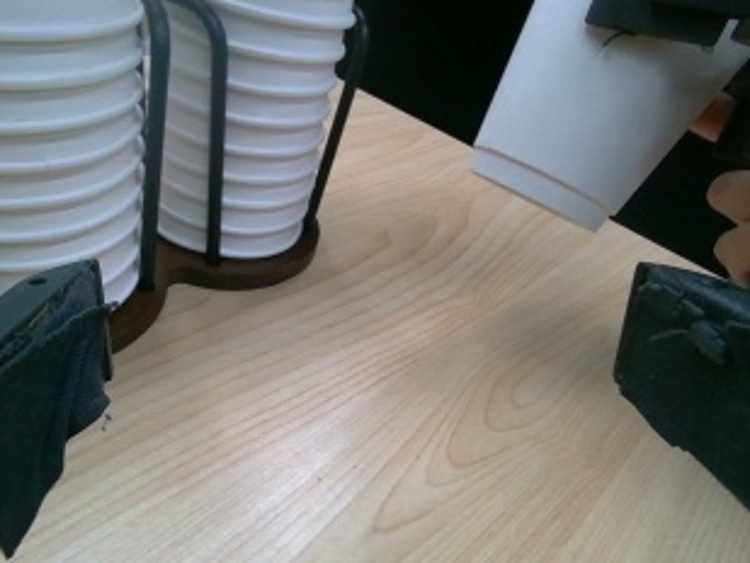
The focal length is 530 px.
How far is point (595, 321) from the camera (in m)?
0.305
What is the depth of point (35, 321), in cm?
7.3
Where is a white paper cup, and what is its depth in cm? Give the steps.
Pixel: (603, 95)
Opposite edges: (509, 69), (676, 141)
Apparent size = sqrt((676 - 509)^2 + (141 - 69)^2) = 182 px
Physical size ≈ 6.5 cm
Depth = focal length * physical size / apparent size = 530 * 6.5 / 182 = 18.9 cm
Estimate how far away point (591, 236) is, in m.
0.394
